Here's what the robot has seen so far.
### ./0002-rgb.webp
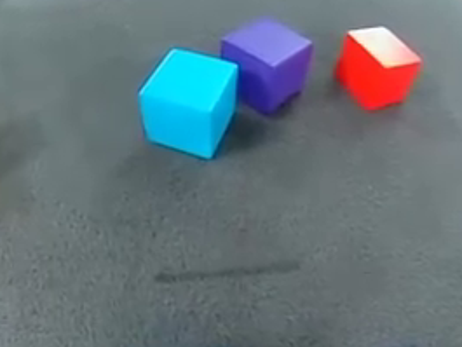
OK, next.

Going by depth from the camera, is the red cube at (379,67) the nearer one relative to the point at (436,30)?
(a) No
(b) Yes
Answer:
(b) Yes
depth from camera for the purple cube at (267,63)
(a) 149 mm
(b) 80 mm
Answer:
(a) 149 mm
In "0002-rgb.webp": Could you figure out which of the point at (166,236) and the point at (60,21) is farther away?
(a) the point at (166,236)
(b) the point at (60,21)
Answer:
(b) the point at (60,21)
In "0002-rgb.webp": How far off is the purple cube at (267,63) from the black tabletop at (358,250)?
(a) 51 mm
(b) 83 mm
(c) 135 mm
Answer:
(b) 83 mm
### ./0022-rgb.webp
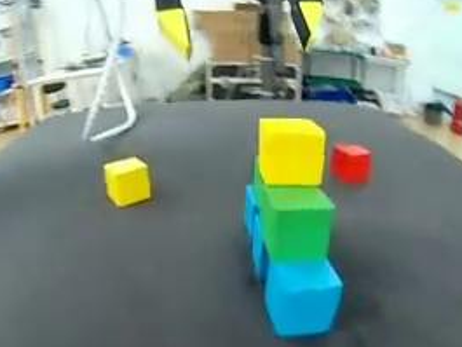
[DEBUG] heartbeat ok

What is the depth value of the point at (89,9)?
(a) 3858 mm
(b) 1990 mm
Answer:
(a) 3858 mm
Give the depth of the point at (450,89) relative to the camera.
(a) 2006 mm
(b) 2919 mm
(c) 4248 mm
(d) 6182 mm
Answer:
(c) 4248 mm
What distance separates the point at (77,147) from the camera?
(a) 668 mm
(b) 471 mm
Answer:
(b) 471 mm
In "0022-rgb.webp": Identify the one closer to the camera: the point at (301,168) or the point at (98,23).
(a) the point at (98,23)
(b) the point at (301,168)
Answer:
(b) the point at (301,168)
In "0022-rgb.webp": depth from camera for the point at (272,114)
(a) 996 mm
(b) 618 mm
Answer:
(b) 618 mm
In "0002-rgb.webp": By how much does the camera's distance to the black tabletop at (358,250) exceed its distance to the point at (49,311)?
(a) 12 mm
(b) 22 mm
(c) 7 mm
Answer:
(b) 22 mm
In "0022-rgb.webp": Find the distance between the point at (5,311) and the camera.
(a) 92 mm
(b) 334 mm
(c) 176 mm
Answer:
(c) 176 mm
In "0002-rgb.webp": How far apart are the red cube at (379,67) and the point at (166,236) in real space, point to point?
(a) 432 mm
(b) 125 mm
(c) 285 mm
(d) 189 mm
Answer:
(b) 125 mm
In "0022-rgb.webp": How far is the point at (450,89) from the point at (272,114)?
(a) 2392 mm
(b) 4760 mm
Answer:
(b) 4760 mm
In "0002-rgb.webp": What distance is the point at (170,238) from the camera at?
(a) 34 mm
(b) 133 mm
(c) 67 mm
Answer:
(b) 133 mm
